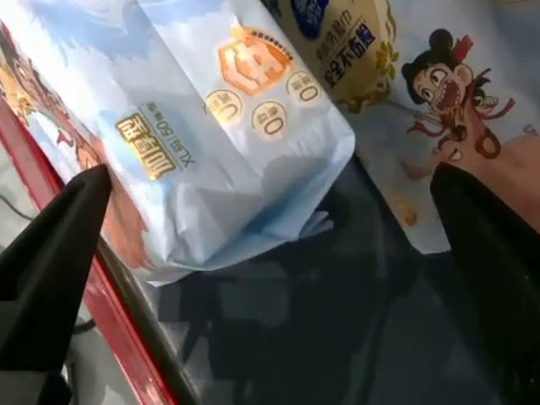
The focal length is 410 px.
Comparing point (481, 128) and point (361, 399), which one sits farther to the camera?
point (361, 399)

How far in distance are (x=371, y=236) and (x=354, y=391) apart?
0.253 ft

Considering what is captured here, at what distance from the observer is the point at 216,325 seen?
0.650 feet

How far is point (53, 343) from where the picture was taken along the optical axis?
0.085 m

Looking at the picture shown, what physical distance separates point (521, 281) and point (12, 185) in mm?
1200

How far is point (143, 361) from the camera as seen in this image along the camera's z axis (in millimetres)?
195

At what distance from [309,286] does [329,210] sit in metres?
0.040

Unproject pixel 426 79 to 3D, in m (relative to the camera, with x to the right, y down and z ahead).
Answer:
(0.058, -0.046, 0.158)

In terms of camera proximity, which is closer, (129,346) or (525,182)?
(525,182)

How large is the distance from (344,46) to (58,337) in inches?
6.25

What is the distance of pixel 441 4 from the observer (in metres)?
0.147

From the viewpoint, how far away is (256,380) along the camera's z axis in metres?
0.198

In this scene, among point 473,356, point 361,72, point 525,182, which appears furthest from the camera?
point 473,356

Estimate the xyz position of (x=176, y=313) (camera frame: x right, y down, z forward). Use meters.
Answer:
(-0.045, 0.053, 0.196)

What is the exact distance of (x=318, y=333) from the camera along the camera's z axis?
20.8 cm

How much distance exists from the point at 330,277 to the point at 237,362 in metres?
0.062

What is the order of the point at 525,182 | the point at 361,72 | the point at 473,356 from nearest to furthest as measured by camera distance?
the point at 525,182 < the point at 361,72 < the point at 473,356

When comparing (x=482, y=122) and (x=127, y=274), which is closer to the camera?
(x=482, y=122)

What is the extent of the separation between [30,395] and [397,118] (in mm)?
164

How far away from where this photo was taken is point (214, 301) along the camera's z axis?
0.200 metres

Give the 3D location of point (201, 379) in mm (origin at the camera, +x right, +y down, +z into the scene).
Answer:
(-32, 82, 192)

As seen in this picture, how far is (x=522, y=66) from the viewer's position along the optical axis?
5.44 inches

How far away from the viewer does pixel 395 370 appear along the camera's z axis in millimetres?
216
